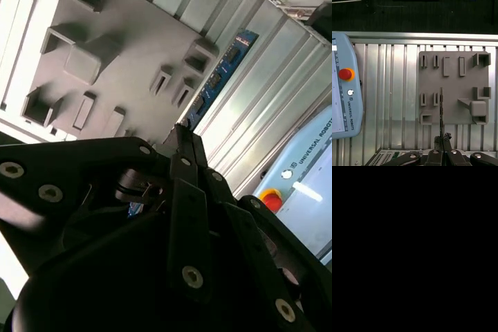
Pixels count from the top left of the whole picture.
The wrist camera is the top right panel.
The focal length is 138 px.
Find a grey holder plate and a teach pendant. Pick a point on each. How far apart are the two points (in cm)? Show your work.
Grey holder plate: pixel (453, 79), depth ≈ 40.5 cm
Teach pendant: pixel (337, 86), depth ≈ 37.8 cm
Gap across the image ≈ 33.0 cm
Depth gap = 40.5 − 37.8 = 2.7 cm
Straight-line distance = √(gap across the image² + depth gap²) = √(33.0² + 2.7²) = 33.1 cm
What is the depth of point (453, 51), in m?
0.41
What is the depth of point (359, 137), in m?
0.41
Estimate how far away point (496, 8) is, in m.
1.24
